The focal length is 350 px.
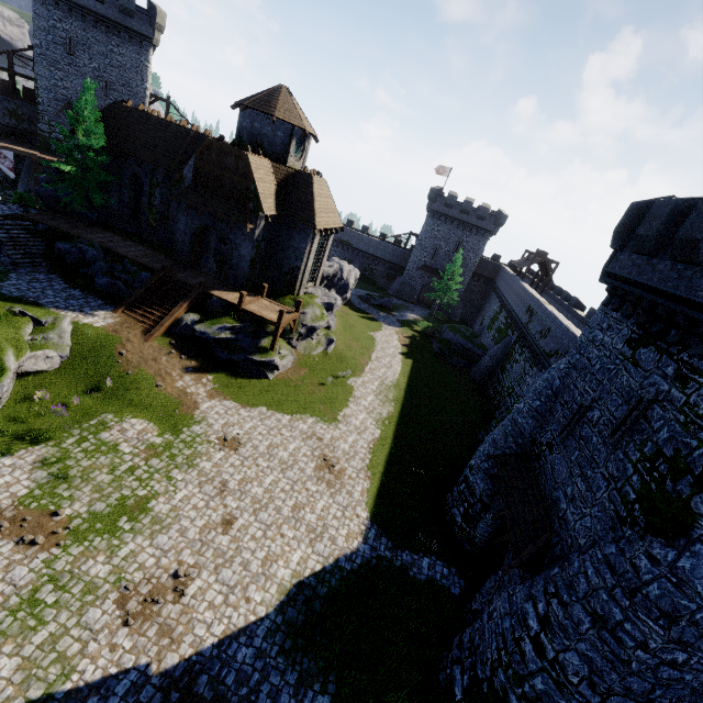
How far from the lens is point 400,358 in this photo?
35.8 metres

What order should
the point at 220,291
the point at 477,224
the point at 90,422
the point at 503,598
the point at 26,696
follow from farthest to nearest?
the point at 477,224 → the point at 220,291 → the point at 90,422 → the point at 503,598 → the point at 26,696

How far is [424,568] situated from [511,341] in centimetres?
2575

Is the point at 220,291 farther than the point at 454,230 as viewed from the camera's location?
No

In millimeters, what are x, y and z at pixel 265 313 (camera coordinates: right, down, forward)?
(-5987, -2631, 24406)

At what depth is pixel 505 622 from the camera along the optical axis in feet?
35.9

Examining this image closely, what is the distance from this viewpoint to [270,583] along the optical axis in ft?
43.1

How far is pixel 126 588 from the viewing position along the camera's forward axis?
451 inches

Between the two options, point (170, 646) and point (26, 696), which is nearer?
point (26, 696)

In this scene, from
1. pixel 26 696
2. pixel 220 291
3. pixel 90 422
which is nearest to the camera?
pixel 26 696

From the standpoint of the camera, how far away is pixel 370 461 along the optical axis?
67.9 feet

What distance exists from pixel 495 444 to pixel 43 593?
18.4m

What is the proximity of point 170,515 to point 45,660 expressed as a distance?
4996 millimetres

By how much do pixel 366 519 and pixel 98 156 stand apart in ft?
105

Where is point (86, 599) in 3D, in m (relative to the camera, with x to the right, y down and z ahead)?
(-8.24, 7.70, 10.92)

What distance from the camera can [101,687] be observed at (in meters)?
9.43

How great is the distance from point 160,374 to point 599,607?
70.0ft

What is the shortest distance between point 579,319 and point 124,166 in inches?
1608

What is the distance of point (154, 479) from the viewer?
49.8ft

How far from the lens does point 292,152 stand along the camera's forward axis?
2677 cm

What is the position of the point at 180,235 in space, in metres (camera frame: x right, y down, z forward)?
(-12.69, -8.61, 26.11)

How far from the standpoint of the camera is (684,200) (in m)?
11.2

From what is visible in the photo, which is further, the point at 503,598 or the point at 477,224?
the point at 477,224
